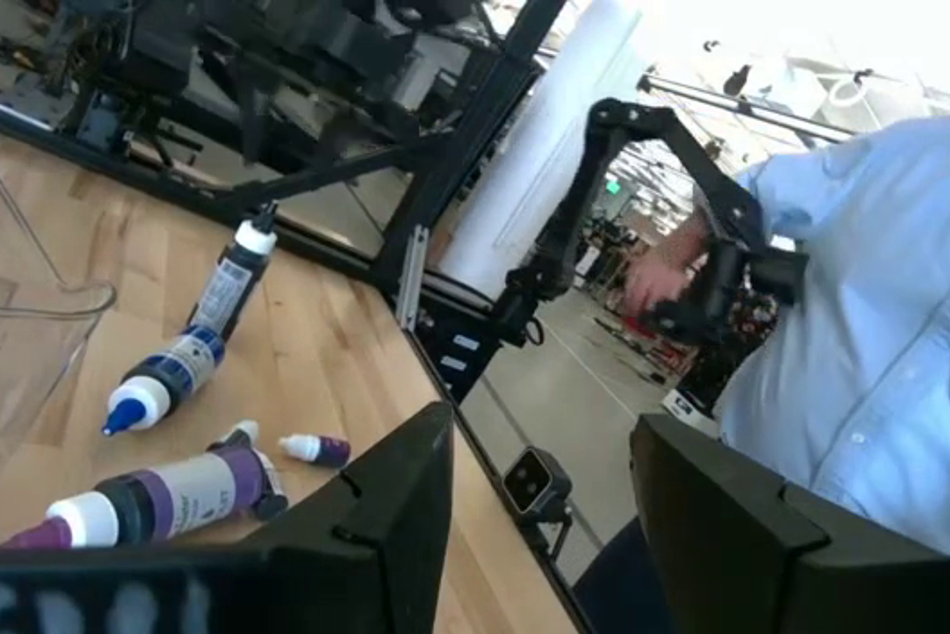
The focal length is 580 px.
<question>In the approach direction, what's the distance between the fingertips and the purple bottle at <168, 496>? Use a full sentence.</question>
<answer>The along-axis distance from the fingertips to the purple bottle at <168, 496> works out to 12.7 centimeters.</answer>
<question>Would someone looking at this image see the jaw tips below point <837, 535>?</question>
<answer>No.</answer>
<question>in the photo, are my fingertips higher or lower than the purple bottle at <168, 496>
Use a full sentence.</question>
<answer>The fingertips are higher in the photo.</answer>
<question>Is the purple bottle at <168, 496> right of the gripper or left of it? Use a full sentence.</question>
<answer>Relative to my fingers, the purple bottle at <168, 496> is on my left.</answer>
